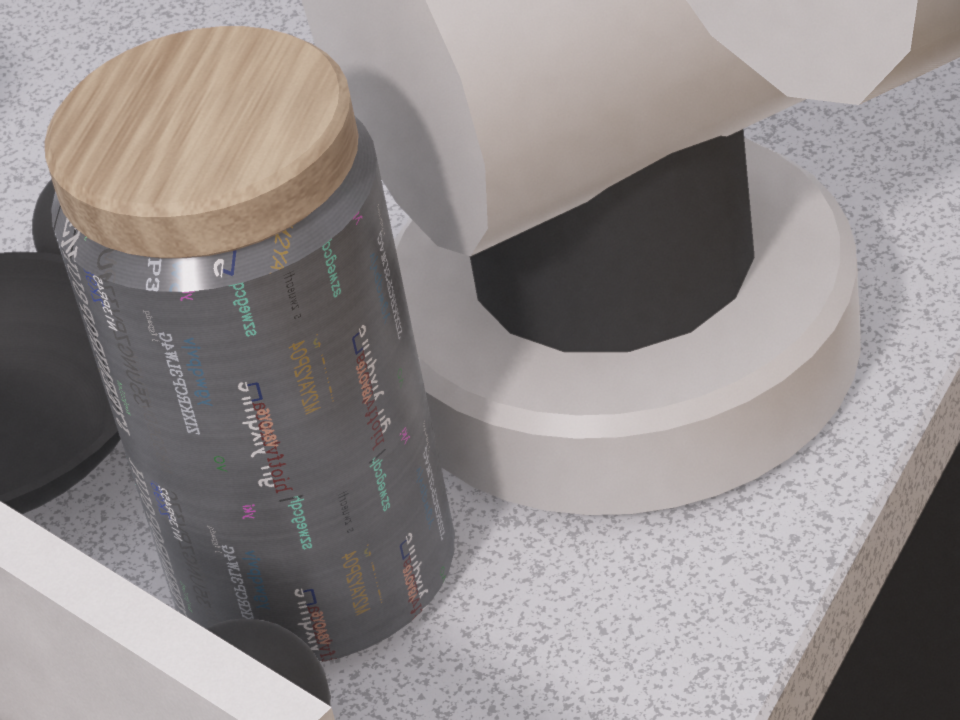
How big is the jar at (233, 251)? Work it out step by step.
Actual span ≈ 15.5 cm
Edges: (165, 36), (361, 649)
Span in the image = √((361 - 165)² + (649 - 36)²) = 644 px
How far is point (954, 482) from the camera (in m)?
1.024
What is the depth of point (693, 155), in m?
0.617
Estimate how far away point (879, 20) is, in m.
0.359
